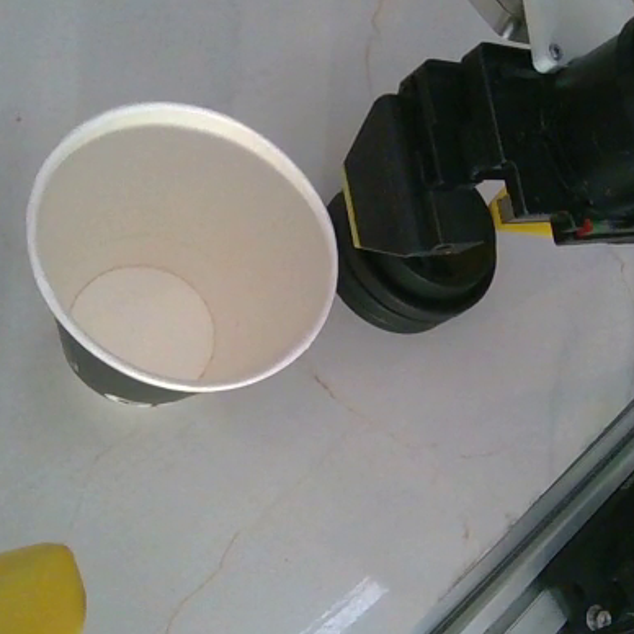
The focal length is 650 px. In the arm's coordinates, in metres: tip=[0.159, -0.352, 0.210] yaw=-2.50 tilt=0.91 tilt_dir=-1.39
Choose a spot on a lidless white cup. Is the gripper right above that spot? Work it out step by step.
Lidless white cup: at (183, 255)
Spot straight below the gripper: (148, 566)
Error right in the image ≈ -0.003 m
Error up in the image ≈ 0.122 m
Image right, in the arm's axes = (cos(yaw), sin(yaw)) = (cos(-2.50), sin(-2.50)) = (-0.801, -0.598)
Image up, in the arm's axes = (-sin(yaw), cos(yaw)) = (0.598, -0.801)
Move = error right × image right + error up × image up = -0.003 × (-0.801, -0.598) + 0.122 × (0.598, -0.801) = (0.075, -0.096) m
Goal = tip + move = (0.159, -0.352) + (0.075, -0.096) = (0.234, -0.448) m
Distance to move = √(0.075² + (-0.096)²) = 0.122 m
Lined up (within 0.02 m)? 0.122 ≥ 0.02, so no
